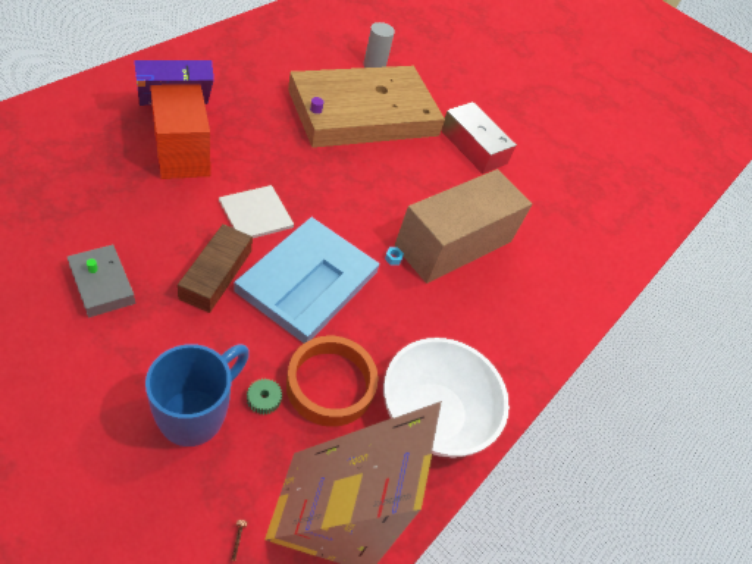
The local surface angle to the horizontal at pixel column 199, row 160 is 90°.
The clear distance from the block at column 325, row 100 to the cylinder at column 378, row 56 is 2.7 centimetres.
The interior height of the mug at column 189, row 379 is 7.4 centimetres.
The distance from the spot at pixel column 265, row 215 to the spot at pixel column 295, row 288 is 11.6 centimetres.
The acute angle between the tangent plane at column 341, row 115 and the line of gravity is 90°.
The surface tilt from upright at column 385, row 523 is 0°.
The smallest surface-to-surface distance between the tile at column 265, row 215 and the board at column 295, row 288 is 1.3 centimetres.
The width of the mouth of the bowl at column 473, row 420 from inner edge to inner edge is 11.9 centimetres.
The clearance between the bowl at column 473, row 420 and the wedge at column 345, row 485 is 3.0 centimetres.
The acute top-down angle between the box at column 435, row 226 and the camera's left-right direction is 36°.
